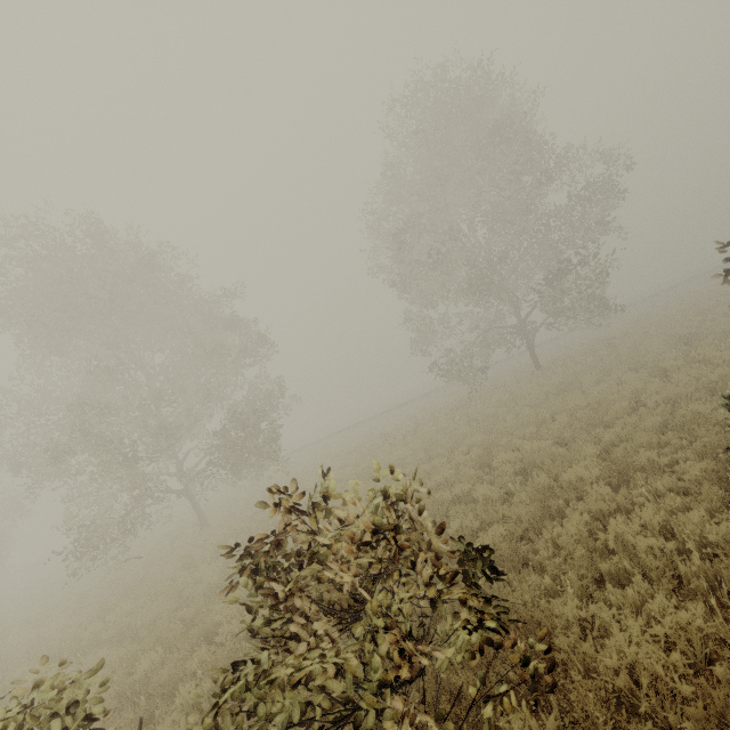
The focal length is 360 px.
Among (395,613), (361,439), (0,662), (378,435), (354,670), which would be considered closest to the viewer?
(354,670)

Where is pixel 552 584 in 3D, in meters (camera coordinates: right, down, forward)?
(2.64, 3.09, 5.13)

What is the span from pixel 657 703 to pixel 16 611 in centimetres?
2923

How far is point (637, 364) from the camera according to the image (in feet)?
48.3

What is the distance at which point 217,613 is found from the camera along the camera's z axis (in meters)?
8.42

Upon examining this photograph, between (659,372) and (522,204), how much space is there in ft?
35.4

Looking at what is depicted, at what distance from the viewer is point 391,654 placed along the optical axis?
263 cm

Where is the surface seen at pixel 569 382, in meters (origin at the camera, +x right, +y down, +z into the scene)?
(9.09, 0.78, 16.20)

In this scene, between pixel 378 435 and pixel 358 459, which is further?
pixel 378 435

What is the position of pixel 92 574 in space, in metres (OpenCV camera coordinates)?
(-15.74, 12.11, 21.12)

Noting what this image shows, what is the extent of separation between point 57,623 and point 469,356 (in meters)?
24.4

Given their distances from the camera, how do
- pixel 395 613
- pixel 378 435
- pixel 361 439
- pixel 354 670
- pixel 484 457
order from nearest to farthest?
pixel 354 670 → pixel 395 613 → pixel 484 457 → pixel 378 435 → pixel 361 439

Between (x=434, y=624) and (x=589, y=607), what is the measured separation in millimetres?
2308

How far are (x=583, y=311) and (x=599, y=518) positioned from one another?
73.6ft

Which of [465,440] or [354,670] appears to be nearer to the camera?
[354,670]

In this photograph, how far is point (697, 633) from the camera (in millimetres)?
3521

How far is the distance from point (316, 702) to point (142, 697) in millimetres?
5977

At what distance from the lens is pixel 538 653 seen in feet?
13.9

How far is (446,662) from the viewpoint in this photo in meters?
3.03

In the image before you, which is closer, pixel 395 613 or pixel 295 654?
pixel 295 654

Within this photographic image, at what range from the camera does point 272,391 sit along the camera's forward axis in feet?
73.1

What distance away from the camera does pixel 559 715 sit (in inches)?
139

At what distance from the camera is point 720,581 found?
427 centimetres
